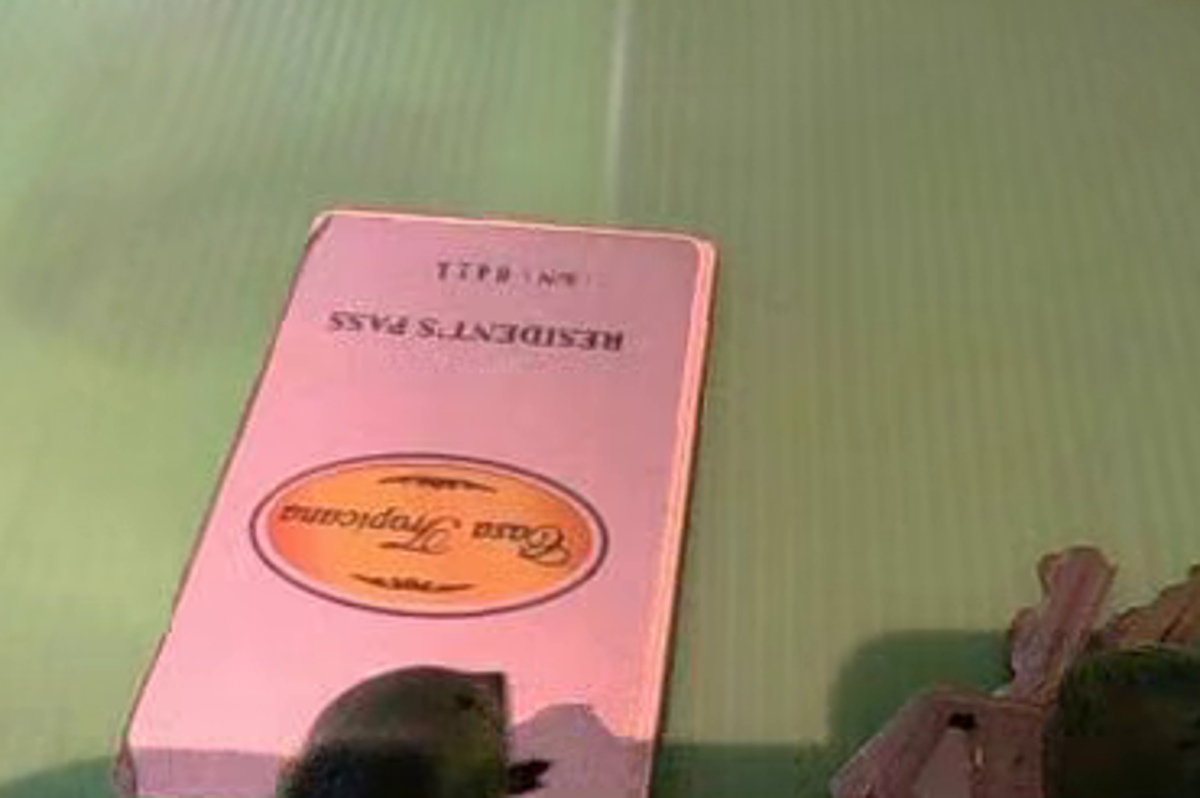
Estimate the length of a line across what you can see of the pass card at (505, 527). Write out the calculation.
Real span ≈ 5.6 cm
Opposite edges: (219, 492), (682, 549)
Apparent span = √((682 − 219)² + (549 − 492)²) = 466 px
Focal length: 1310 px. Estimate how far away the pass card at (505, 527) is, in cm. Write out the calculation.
Distance from the camera = focal length × real span / apparent span = 1310 × 5.6 / 466 = 15.7 cm
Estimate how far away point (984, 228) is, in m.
0.180
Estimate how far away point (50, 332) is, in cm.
16.9
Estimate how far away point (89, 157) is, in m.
0.185
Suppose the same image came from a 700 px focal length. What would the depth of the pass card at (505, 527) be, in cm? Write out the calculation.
Distance from the camera = focal length × real span / apparent span = 700 × 5.6 / 466 = 8.4 cm
